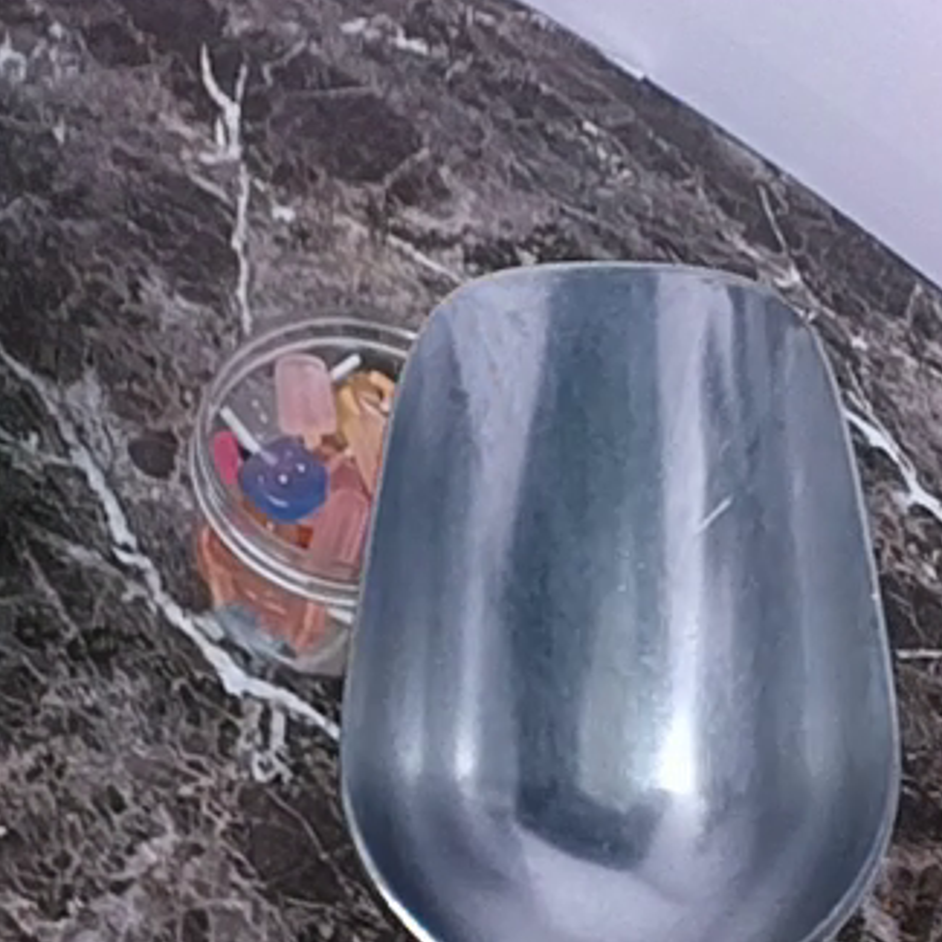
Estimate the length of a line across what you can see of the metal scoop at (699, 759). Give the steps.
Real size ~ 5.5 cm
Edge pixels: (343, 759), (897, 759)
Size in the image = 897 - 343 = 554 px
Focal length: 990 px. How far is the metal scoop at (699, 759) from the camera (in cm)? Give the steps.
Depth = focal length * real size / size in the image = 990 * 5.5 / 554 = 9.8 cm
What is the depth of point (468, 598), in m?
0.103
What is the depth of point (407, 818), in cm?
9.1
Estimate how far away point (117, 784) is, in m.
0.231
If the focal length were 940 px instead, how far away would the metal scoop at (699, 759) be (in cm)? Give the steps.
Depth = focal length * real size / size in the image = 940 * 5.5 / 554 = 9.3 cm
